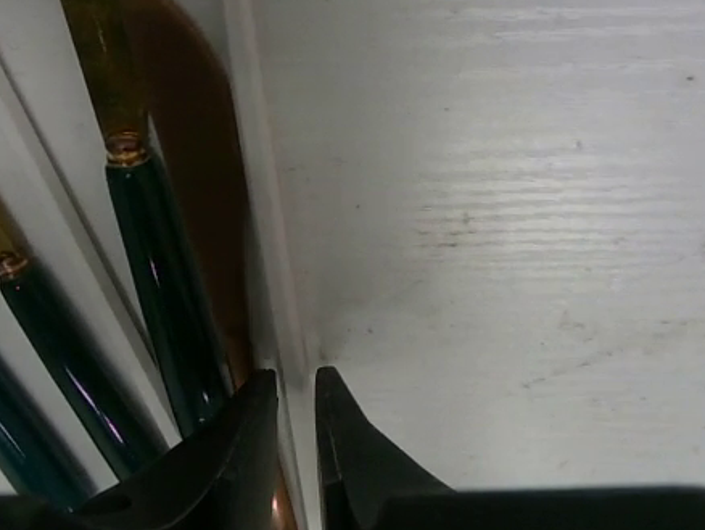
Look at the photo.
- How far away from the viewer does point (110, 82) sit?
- Its depth is about 4.6 inches.
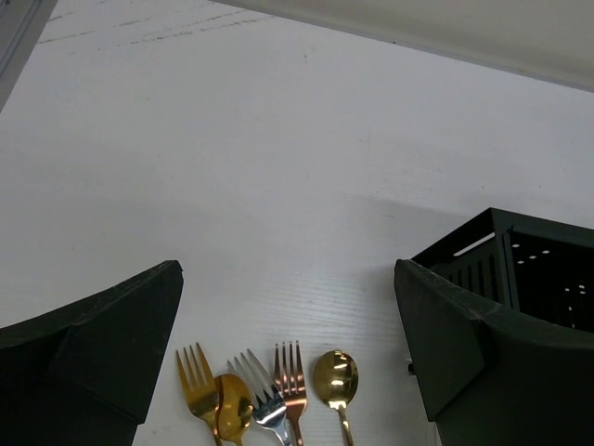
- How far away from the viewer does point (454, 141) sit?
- Its depth is about 17.8 inches.
